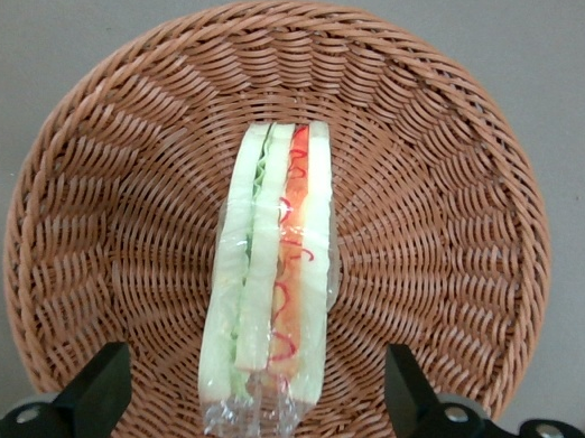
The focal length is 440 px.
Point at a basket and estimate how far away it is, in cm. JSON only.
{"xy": [443, 242], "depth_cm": 27.9}
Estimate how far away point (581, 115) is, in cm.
28.4
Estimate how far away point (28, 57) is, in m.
0.27
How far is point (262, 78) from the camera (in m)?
0.26
